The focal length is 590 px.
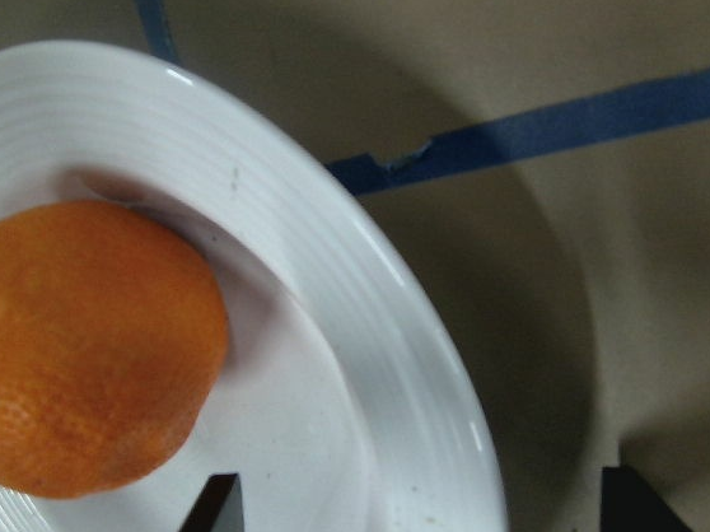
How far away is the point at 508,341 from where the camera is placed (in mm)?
143

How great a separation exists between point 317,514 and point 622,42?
0.153 m

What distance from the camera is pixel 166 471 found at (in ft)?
0.703

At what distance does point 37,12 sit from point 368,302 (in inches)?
5.73

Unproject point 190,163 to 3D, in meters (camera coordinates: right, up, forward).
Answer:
(-0.037, 0.023, 0.135)

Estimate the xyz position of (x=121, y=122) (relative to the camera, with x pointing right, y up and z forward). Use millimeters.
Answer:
(-55, 34, 142)

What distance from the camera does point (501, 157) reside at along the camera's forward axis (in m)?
0.130

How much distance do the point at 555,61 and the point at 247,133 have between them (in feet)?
0.211

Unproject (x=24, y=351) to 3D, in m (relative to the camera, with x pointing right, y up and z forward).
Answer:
(-0.071, -0.018, 0.129)

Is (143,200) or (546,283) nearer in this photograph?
(546,283)

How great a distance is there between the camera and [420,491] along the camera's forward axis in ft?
0.433

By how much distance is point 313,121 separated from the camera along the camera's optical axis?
5.90 inches

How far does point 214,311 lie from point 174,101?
0.059 metres

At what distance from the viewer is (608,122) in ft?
0.384

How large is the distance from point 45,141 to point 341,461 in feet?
0.391

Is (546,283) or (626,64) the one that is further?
(546,283)

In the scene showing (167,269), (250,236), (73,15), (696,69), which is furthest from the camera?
(73,15)

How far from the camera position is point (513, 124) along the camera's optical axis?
0.414ft

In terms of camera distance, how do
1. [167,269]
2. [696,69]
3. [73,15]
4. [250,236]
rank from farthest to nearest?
[73,15], [167,269], [250,236], [696,69]

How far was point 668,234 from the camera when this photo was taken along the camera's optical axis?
11.8cm

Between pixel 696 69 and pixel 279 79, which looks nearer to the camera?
pixel 696 69

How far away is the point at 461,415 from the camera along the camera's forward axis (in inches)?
4.64
